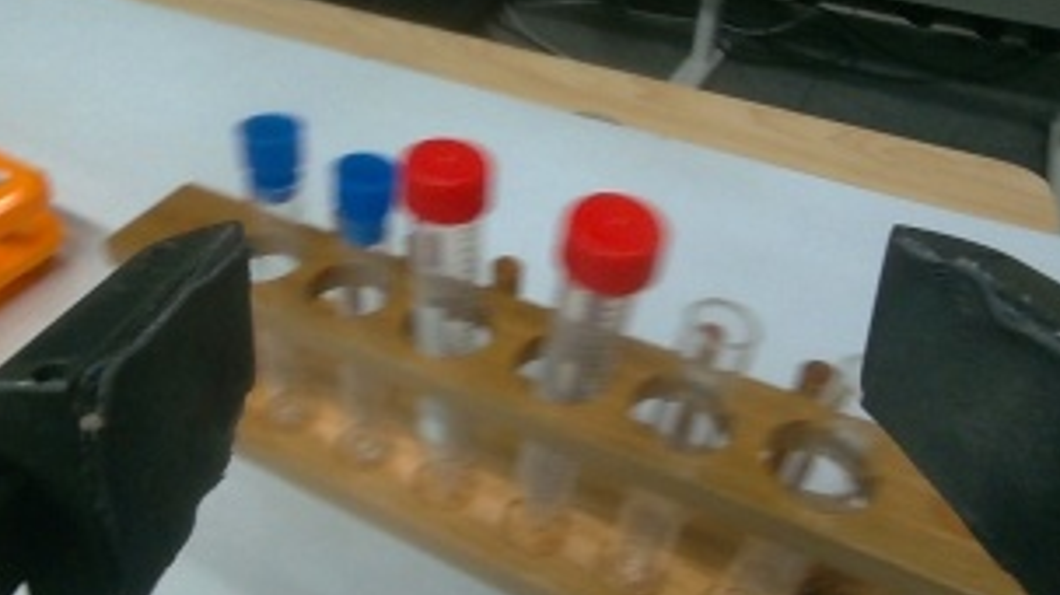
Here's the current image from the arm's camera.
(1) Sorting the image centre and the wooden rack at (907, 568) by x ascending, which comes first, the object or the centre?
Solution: The centre.
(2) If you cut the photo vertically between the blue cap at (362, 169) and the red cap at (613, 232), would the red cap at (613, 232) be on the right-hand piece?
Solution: Yes.
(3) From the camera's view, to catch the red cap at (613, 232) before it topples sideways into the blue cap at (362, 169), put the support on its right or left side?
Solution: Left.
